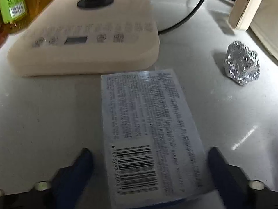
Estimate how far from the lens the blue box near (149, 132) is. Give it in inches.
4.5

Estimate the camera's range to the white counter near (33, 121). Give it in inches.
5.3

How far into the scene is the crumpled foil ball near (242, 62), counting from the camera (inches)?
6.7

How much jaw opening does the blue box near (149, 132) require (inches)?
2.5

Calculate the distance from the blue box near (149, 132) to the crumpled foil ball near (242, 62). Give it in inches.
5.1

